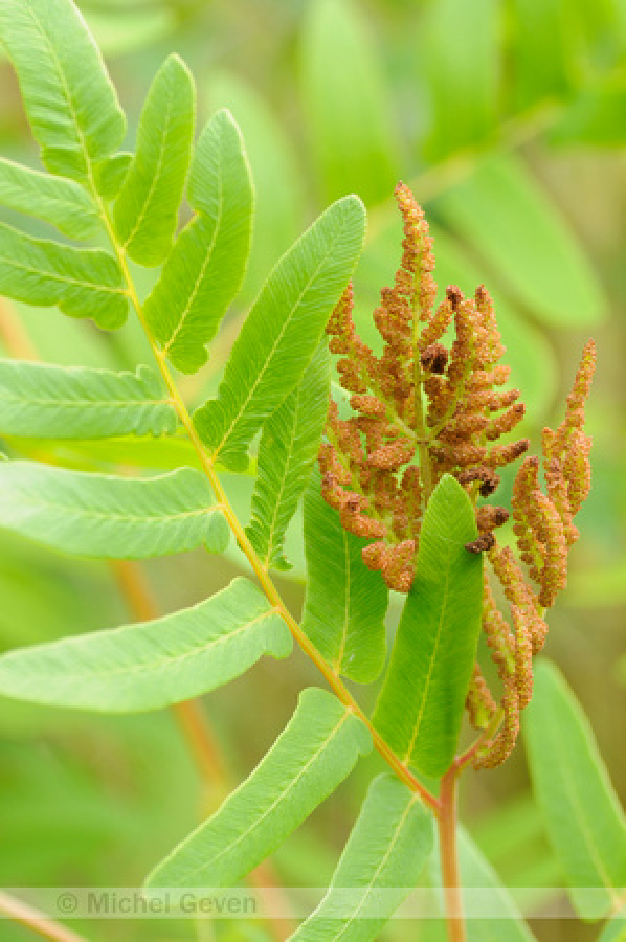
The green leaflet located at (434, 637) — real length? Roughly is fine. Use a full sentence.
In real life, the green leaflet located at (434, 637) is about 46mm long.
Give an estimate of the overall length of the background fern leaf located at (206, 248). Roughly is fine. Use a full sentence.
Along its longest axis, the background fern leaf located at (206, 248) measures 41mm.
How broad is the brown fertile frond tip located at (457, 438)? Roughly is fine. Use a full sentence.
Width-wise, the brown fertile frond tip located at (457, 438) comes in at 42mm.
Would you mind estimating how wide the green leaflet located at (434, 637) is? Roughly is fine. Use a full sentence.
The physical width of the green leaflet located at (434, 637) comes out to 12mm.
